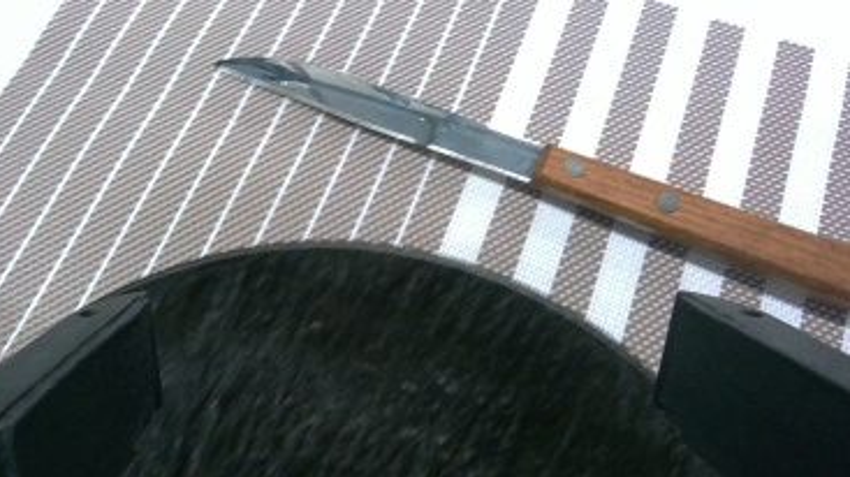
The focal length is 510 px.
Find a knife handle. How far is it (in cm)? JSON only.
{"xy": [763, 246], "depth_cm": 13.5}
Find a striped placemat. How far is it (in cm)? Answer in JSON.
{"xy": [135, 167], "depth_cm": 15.6}
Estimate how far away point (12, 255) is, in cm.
14.9
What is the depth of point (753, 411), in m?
0.071
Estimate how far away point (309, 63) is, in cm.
16.6
